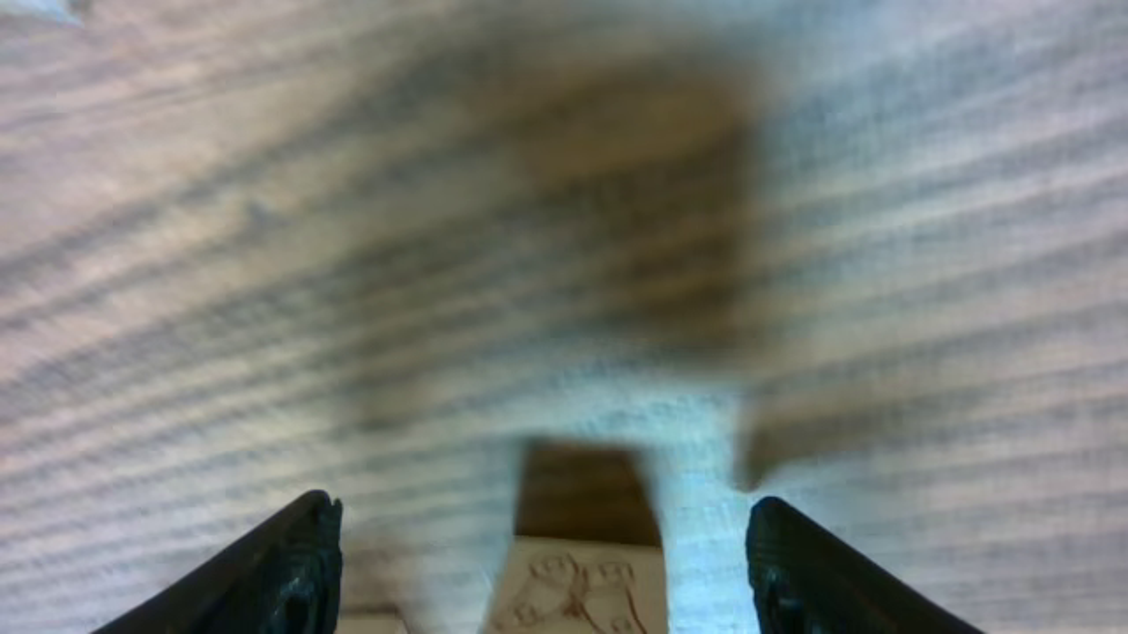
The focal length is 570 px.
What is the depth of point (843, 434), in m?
0.098
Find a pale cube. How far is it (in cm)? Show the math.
Position in the image: (573, 596)
Edge pixels: (499, 585), (663, 585)
Apparent size = 663 - 499 = 164 px
Real size ≈ 2.9 cm
Depth = focal length * real size / apparent size = 570 * 2.9 / 164 = 10.1 cm
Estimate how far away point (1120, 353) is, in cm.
8.8
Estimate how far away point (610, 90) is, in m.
0.085
